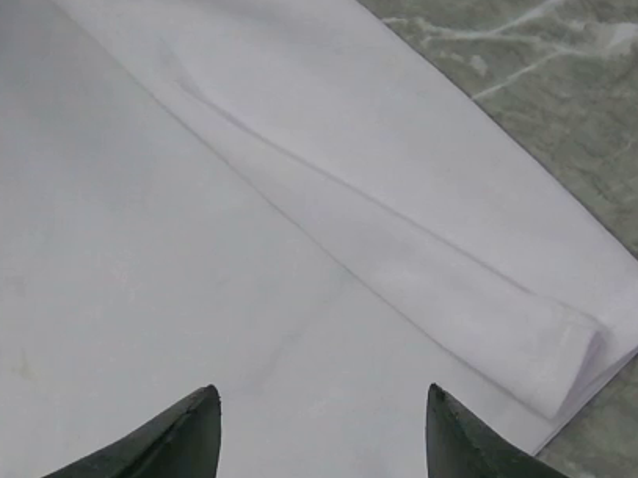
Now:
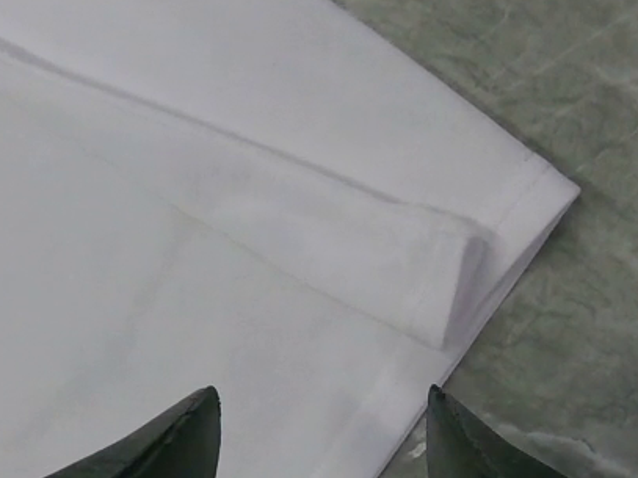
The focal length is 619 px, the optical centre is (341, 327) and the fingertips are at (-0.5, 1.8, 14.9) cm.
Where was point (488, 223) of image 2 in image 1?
[607, 323]
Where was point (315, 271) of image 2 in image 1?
[449, 334]
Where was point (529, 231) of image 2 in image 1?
out of view
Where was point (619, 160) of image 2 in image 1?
out of view
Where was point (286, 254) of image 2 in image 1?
[427, 317]
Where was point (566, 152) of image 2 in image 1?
out of view
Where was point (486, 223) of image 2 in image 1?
[605, 323]
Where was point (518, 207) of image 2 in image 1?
[632, 315]
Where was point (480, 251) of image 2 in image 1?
[597, 344]
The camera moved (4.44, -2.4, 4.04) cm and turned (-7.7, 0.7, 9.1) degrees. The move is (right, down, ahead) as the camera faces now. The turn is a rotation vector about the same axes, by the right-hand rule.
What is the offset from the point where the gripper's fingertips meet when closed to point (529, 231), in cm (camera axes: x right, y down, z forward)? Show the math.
In image 1: out of view, so can't triangulate
Estimated depth ~ 18.9 cm
Right of the camera = (x - centre x) * depth / focal length = (529 - 341) * 18.9 / 619 = 5.7 cm
Down from the camera = (y - centre y) * depth / focal length = (231 - 327) * 18.9 / 619 = -2.9 cm
From the fingertips = (right, down, depth) - fingertips = (5.7, -2.9, 18.9) - (-0.5, 1.8, 14.9) = (6.2, -4.7, 4.0) cm
Between the fingers? no
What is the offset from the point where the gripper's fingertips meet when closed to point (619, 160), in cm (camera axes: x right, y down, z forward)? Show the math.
In image 1: out of view, so can't triangulate
Estimated depth ~ 19.0 cm
Right of the camera = (x - centre x) * depth / focal length = (619 - 341) * 19.0 / 619 = 8.5 cm
Down from the camera = (y - centre y) * depth / focal length = (160 - 327) * 19.0 / 619 = -5.1 cm
From the fingertips = (right, down, depth) - fingertips = (8.5, -5.1, 19.0) - (-0.5, 1.8, 14.9) = (9.0, -6.9, 4.1) cm
Between the fingers? no
